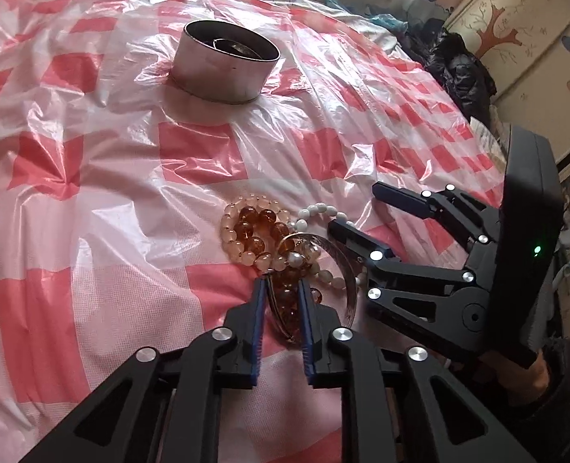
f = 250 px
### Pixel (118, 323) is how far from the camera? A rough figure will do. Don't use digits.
eight centimetres

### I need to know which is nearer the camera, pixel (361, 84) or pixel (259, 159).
pixel (259, 159)

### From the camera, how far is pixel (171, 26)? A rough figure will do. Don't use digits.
twenty-two centimetres

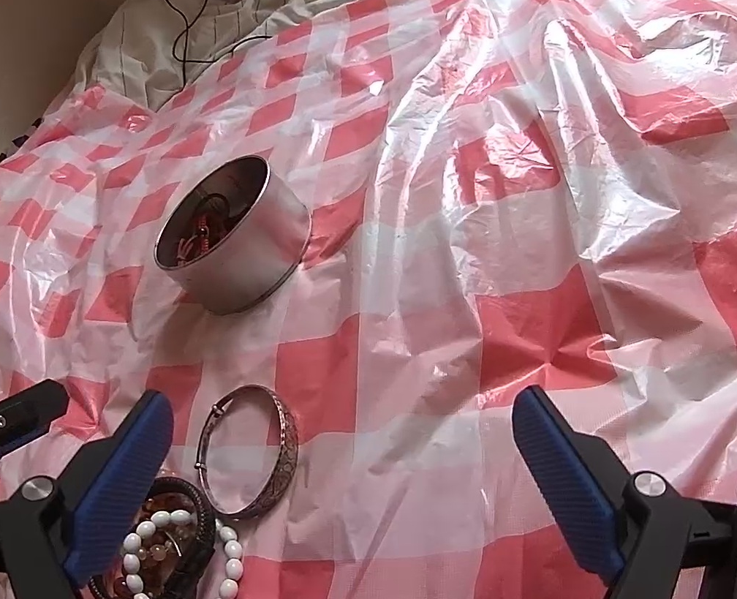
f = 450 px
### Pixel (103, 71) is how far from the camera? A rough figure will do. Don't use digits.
sixty-five centimetres

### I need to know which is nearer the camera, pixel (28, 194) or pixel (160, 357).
pixel (160, 357)

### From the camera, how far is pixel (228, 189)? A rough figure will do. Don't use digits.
thirty-one centimetres

